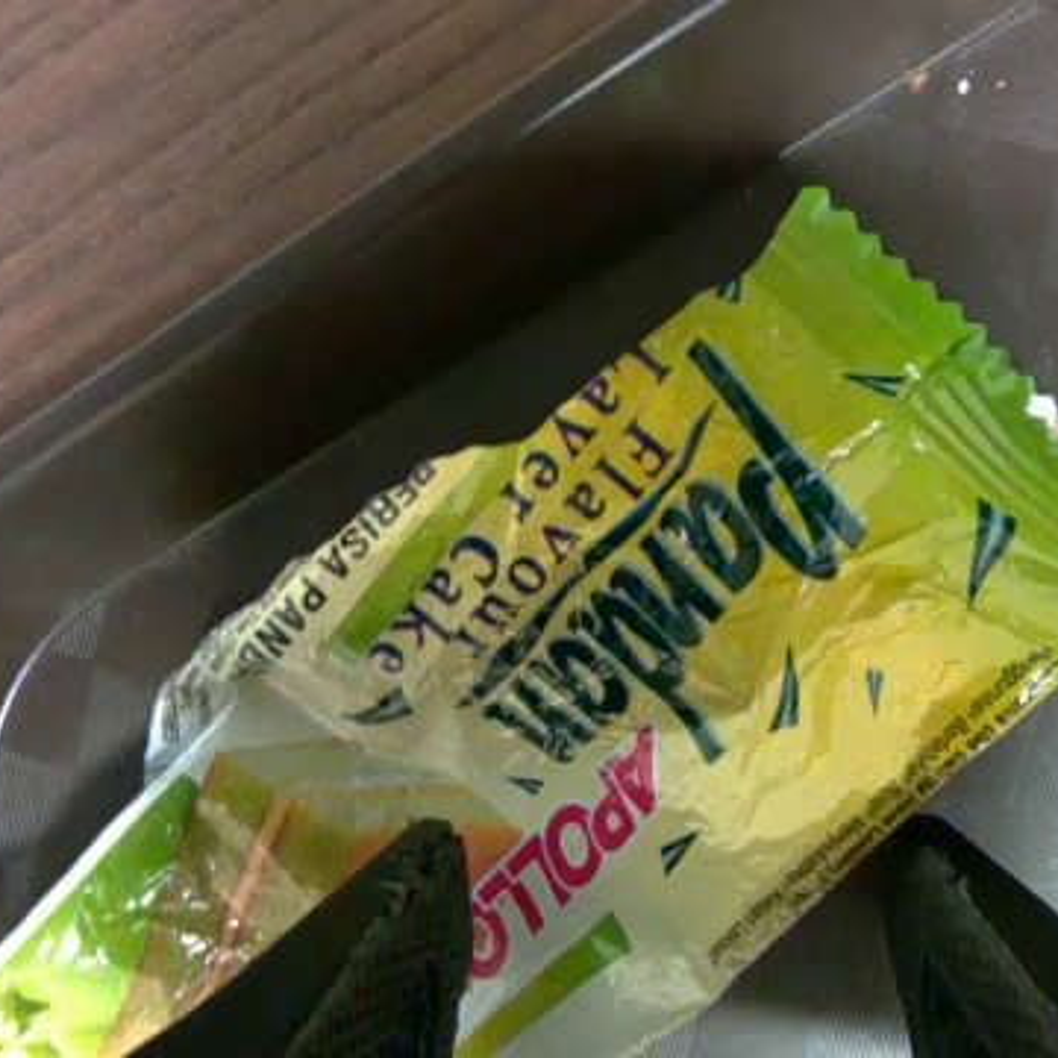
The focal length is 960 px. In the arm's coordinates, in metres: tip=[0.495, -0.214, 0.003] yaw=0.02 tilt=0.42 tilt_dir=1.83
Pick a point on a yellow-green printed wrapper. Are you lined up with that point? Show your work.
Yellow-green printed wrapper: at (697, 615)
Where the gripper would land: (657, 868)
Error right in the image ~ 0.005 m
Error up in the image ~ 0.028 m
Image right, in the arm's axes = (cos(yaw), sin(yaw)) = (cos(0.02), sin(0.02)) = (1.000, 0.020)
Image up, in the arm's axes = (-sin(yaw), cos(yaw)) = (-0.020, 1.000)
Move = error right * image right + error up * image up = 0.005 * (1.000, 0.020) + 0.028 * (-0.020, 1.000) = (0.004, 0.028) m
Goal = tip + move = (0.495, -0.214) + (0.004, 0.028) = (0.499, -0.186) m
Distance to move = sqrt(0.004**2 + 0.028**2) = 0.028 m
Lined up (within 0.02 m)? 0.028 >= 0.02, so no
